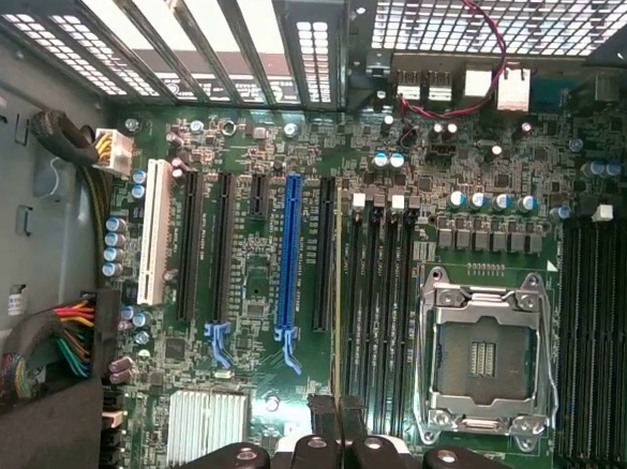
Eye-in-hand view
How far is the motherboard seen at (241, 294) from me, looking through this camera in cm?
25.4
Of point (504, 334) and point (31, 422), which one is farther from the camera?
point (504, 334)
From this vantage point, how far off is the processor socket seen at (483, 354) in cm?
24.0
am i right that point (150, 30) is further from camera than point (538, 348)
Answer yes or no.
No
